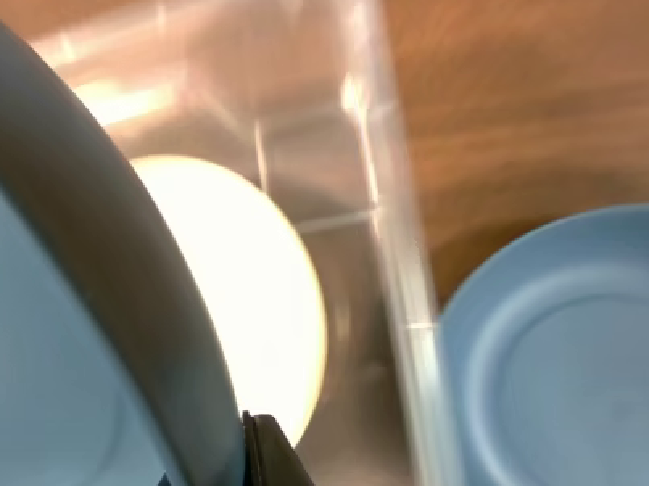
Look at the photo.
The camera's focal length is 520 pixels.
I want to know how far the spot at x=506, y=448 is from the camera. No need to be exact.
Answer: 31 cm
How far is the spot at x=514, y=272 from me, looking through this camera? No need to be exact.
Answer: 32 cm
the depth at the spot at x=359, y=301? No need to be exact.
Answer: 33 cm
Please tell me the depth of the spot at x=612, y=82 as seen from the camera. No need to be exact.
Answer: 32 cm
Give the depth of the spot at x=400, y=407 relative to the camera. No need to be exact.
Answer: 32 cm
